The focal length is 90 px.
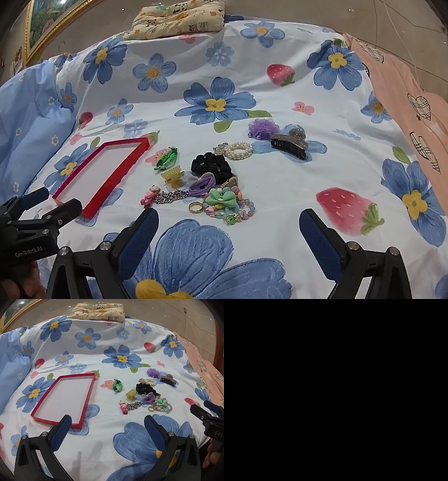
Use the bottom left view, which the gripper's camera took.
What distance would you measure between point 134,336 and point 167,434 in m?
0.73

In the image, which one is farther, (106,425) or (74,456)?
(106,425)

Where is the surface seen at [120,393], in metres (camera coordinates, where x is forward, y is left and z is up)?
(0.336, -0.049, -0.008)

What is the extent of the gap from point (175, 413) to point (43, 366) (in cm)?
83.5

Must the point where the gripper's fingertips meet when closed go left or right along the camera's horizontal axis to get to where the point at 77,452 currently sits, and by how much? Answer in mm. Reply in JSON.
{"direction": "left", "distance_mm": 68}

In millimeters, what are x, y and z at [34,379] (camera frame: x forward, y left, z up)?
(433, 515, 82)

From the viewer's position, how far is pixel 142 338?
0.59 metres

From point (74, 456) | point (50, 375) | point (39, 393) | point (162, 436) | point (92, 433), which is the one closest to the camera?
point (162, 436)

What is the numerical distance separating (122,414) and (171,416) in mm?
167

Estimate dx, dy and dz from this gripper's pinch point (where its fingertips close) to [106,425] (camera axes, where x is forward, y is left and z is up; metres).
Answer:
(0.087, 0.004, -0.056)

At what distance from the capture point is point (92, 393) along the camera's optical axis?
34.4 centimetres

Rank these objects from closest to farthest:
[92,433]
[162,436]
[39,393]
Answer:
[162,436] → [92,433] → [39,393]

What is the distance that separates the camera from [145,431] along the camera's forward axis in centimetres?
18.9

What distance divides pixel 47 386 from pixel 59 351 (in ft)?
1.03

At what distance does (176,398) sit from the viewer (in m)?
0.28

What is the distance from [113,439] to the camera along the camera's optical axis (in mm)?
179

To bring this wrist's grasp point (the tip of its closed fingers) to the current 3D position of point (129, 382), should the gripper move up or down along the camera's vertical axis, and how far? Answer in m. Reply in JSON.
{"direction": "up", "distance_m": 0.072}

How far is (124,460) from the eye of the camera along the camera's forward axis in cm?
13.9

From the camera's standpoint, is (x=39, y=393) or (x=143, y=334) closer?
(x=39, y=393)

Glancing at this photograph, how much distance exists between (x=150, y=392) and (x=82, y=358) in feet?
1.62

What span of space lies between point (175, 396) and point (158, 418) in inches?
7.05

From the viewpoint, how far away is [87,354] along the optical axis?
579 mm

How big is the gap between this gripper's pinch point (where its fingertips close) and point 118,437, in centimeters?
9.5

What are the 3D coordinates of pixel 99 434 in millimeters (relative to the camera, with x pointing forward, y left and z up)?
(198, 21, -109)

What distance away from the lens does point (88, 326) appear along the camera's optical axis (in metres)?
0.48

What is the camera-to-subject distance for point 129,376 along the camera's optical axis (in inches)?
16.61

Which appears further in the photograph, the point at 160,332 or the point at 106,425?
the point at 160,332
